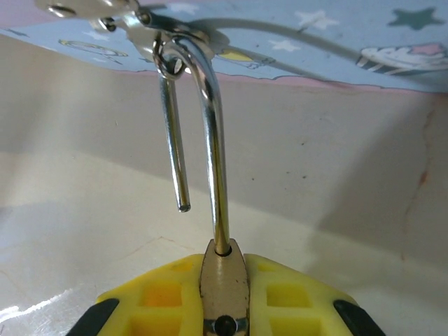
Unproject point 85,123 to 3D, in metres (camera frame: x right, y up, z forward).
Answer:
(-0.080, 0.026, 0.159)

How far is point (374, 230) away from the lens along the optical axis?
0.267 ft

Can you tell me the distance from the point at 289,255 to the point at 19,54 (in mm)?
234

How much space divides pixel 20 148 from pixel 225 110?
0.594 ft

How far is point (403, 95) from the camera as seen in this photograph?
0.077 m

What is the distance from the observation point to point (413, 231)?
0.250ft

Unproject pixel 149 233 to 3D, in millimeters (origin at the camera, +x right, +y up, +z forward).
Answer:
(-35, -32, 133)

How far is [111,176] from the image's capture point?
0.147 meters

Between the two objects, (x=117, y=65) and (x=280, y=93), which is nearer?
(x=280, y=93)

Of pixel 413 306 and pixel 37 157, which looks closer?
pixel 413 306

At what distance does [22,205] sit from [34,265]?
46 mm

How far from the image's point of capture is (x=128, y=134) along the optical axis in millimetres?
139

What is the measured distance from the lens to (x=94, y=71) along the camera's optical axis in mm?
154

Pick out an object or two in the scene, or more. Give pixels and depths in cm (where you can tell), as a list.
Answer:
- pastel cartoon box (330, 42)
- silver shackle (213, 140)
- brass padlock (224, 272): 7.3 cm

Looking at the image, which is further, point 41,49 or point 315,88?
point 41,49

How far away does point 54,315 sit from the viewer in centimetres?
18.2

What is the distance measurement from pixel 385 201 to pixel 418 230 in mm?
11

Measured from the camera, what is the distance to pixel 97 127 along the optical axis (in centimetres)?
15.3
